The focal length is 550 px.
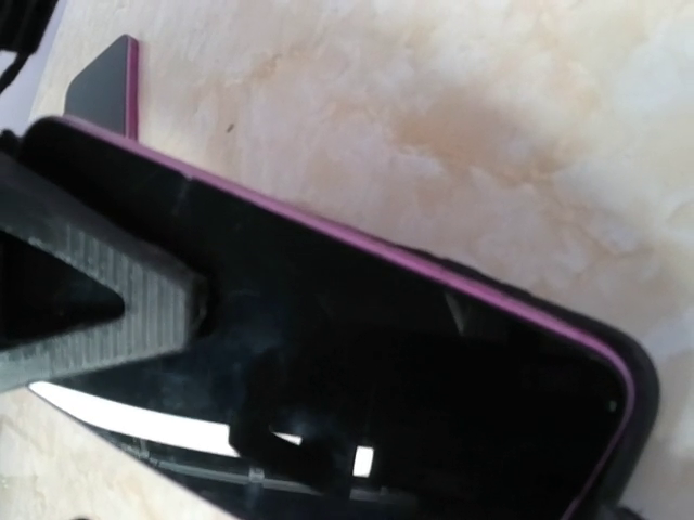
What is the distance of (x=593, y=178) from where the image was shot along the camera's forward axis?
11.3 cm

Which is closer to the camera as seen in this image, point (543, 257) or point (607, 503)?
point (607, 503)

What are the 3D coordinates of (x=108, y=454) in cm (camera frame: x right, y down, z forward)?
(-12.0, 10.1, 26.5)

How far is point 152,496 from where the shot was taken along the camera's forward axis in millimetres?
228

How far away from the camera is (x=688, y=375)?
0.094 metres

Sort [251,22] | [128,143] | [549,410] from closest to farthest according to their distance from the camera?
[549,410] → [128,143] → [251,22]

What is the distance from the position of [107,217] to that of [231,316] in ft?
0.119

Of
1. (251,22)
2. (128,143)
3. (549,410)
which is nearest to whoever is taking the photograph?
(549,410)

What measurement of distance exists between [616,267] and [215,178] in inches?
3.33

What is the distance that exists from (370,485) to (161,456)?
50mm

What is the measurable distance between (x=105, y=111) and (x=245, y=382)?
25.9 centimetres

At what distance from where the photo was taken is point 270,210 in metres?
0.106

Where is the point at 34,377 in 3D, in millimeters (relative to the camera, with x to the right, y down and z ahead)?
(-69, 26, 113)

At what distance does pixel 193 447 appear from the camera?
11.7cm

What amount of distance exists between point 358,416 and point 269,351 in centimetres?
2.2

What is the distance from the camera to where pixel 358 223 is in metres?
0.162

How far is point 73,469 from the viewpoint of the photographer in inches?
11.83

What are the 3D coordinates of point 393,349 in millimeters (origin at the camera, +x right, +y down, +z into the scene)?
(10, 16, 101)

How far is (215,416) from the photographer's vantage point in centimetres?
11.4

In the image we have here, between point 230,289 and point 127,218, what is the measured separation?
0.029 meters

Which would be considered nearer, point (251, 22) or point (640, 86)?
point (640, 86)

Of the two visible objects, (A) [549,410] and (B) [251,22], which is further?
(B) [251,22]

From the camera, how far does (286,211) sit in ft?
0.346
